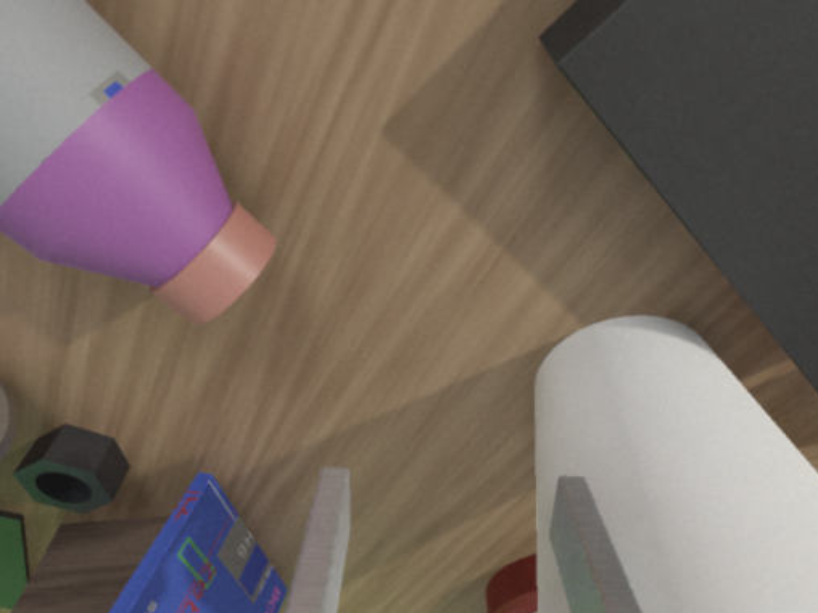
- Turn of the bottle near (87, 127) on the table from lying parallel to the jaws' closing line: 50 deg
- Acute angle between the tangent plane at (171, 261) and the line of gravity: 61 deg
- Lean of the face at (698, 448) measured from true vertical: 8 deg
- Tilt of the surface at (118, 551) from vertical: 0 deg
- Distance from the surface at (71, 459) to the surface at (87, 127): 16 cm
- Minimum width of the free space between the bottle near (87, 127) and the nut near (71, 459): 11 cm
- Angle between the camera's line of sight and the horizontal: 52 deg
